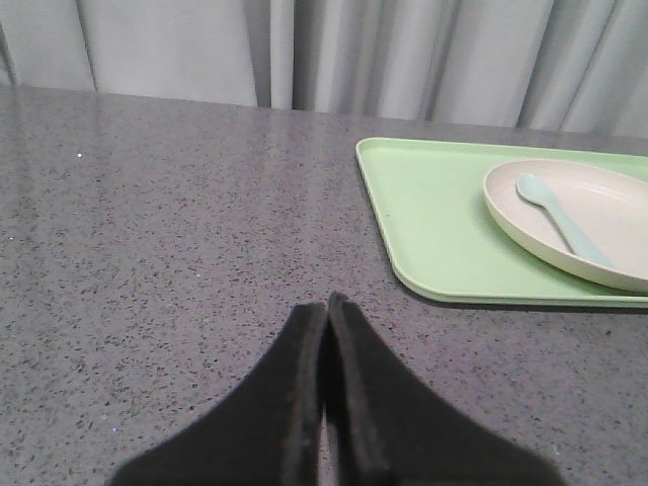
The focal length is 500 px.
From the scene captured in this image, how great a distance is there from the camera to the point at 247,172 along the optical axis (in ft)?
1.568

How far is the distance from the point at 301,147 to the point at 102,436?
1.204 ft

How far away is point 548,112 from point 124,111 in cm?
54.2

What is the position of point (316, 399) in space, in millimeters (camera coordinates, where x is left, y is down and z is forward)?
(1, 31, 86)

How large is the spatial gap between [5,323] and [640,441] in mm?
355

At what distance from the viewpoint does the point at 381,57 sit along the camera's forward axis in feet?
2.104

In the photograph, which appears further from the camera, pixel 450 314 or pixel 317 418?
pixel 450 314

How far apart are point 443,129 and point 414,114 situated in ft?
0.154

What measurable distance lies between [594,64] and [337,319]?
67.7cm

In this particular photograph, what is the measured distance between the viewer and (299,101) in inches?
25.95

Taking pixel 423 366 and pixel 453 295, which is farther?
pixel 453 295

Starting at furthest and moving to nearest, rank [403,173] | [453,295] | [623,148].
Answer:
[623,148], [403,173], [453,295]

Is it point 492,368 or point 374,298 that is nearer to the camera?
point 492,368

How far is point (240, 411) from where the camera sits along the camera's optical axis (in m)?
0.072

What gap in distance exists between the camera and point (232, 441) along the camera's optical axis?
0.063m

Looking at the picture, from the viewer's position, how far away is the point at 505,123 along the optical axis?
68.0 centimetres

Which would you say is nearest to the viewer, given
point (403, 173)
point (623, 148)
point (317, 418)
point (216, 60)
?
point (317, 418)

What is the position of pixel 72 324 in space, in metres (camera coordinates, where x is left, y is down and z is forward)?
(0.146, 0.060, 0.290)

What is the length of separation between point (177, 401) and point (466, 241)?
258mm

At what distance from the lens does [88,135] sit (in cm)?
50.7

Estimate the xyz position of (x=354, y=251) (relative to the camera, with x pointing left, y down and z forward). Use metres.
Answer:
(-0.023, 0.024, 0.384)

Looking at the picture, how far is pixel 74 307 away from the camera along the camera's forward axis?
302 mm

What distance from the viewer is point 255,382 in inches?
3.21
